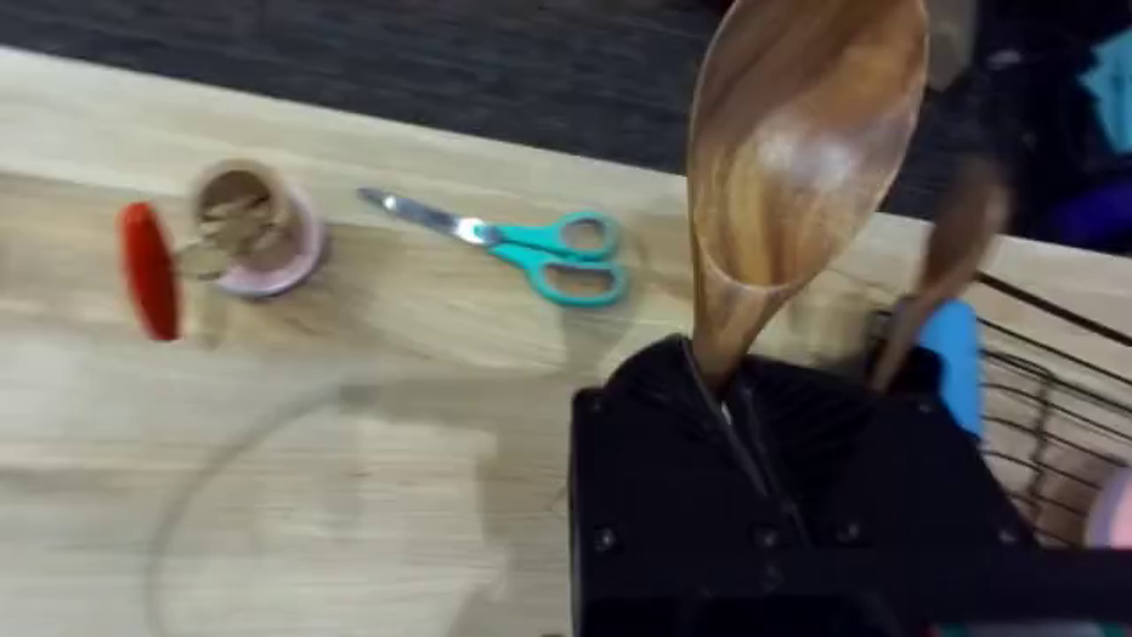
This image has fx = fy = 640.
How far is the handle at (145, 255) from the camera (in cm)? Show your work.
Physical span ≈ 7.5 cm
Edge pixels: (136, 204), (162, 340)
Span in the image = √((162 - 136)² + (340 - 204)²) = 138 px
Distance from the camera = focal length · physical span / span in the image = 640 · 7.5 / 138 = 34.8 cm
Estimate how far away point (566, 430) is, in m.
0.472
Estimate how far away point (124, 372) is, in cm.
41.3
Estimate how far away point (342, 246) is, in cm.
46.7
